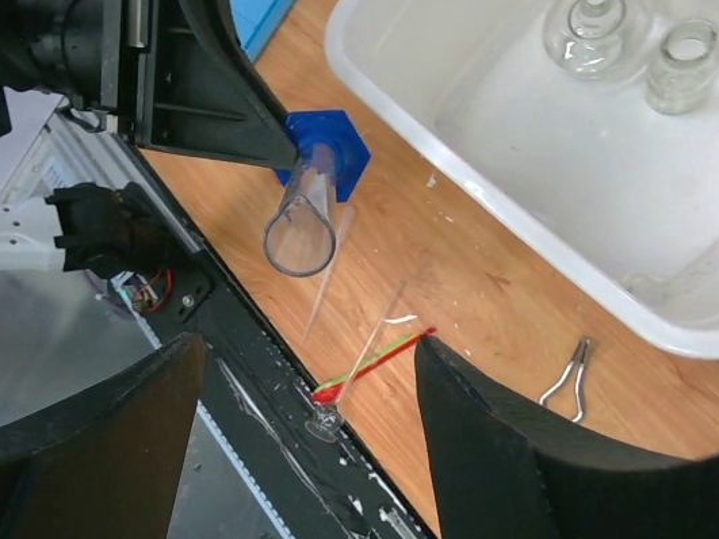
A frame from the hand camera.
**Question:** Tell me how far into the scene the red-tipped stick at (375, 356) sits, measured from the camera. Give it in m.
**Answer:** Around 0.523 metres

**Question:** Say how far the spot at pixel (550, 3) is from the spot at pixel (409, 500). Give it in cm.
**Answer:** Around 47.8 centimetres

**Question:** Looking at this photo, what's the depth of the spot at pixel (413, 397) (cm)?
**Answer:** Around 50.4 centimetres

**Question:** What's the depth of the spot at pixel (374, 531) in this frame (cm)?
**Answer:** Around 50.5 centimetres

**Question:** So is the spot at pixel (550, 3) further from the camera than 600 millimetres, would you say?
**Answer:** No

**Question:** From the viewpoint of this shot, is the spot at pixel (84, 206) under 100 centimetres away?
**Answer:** Yes

